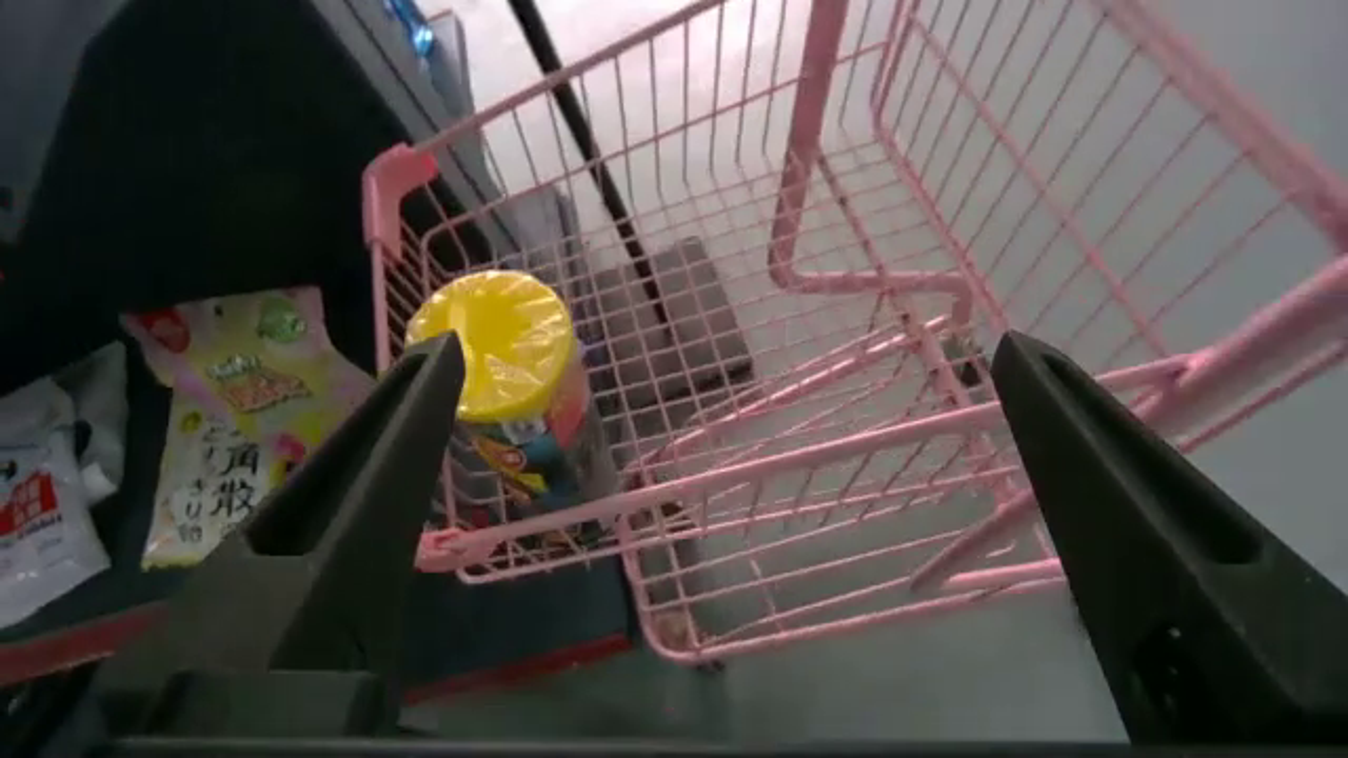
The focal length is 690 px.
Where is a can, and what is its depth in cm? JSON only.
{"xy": [531, 424], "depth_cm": 29.3}
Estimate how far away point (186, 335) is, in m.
0.518
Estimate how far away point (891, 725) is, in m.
0.920
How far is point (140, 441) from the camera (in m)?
0.717
